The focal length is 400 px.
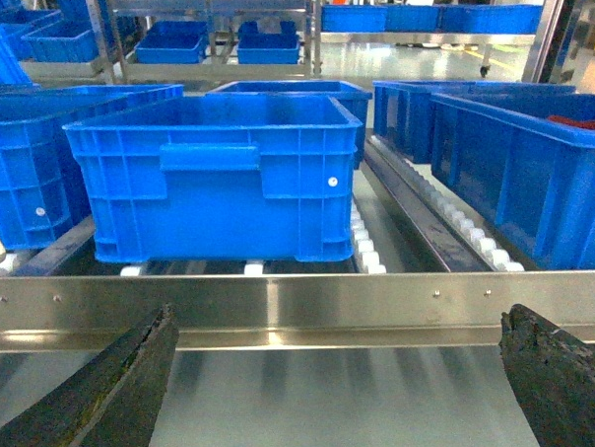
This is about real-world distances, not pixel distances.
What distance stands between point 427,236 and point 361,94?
436 mm

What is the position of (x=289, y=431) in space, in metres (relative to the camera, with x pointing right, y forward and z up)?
(-0.014, 0.655, -0.350)

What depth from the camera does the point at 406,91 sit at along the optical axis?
916 mm

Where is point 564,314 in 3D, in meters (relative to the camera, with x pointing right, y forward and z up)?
(0.305, 0.445, -0.104)

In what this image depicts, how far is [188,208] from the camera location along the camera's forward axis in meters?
0.448

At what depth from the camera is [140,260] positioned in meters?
0.470

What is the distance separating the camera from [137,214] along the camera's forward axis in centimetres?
45.1

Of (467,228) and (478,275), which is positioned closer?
(478,275)

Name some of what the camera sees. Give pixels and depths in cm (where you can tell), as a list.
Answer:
- rollers (367, 253): 51.4 cm
- blue crate (220, 178): 43.2 cm
- steel shelf rail (303, 305)

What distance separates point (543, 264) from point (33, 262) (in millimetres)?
593

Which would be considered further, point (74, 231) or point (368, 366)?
point (368, 366)

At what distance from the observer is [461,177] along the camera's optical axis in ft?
2.365

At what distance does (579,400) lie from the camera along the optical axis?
74mm

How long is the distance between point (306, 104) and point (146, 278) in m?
0.535

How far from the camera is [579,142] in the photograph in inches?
15.61

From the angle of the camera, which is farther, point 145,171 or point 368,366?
point 368,366

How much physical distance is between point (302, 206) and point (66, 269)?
11.01 inches

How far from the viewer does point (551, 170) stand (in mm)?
435
